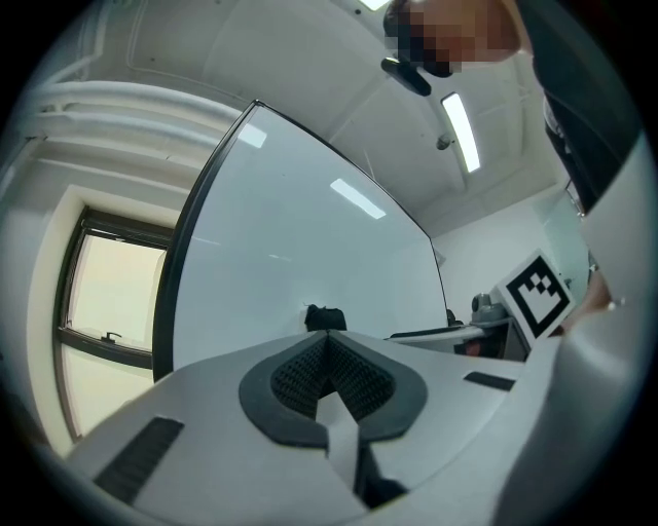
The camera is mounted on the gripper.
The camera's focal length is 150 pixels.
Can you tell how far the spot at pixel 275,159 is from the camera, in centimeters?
24.0
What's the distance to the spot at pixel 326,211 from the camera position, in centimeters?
29.1
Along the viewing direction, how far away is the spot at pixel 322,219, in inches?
10.8
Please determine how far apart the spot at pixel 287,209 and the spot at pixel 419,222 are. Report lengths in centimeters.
375.8
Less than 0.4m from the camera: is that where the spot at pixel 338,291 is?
Yes.
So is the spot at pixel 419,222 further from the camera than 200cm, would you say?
Yes.
